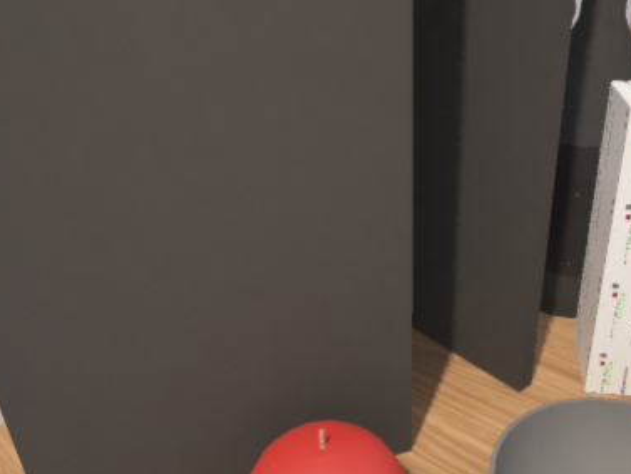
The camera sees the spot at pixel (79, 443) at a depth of 33.0 centimeters.
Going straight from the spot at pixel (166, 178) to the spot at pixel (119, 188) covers 2.0 centimeters.
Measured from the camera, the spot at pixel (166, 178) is 28.7 centimeters away.
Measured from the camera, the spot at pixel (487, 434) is 40.3 centimeters away.
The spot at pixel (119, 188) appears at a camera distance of 28.3 centimeters.
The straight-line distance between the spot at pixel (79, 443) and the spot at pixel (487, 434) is 24.8 centimeters.
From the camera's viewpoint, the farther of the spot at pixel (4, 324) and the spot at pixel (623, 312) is the spot at pixel (623, 312).
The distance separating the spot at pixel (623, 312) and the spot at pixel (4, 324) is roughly 36.0 centimeters.
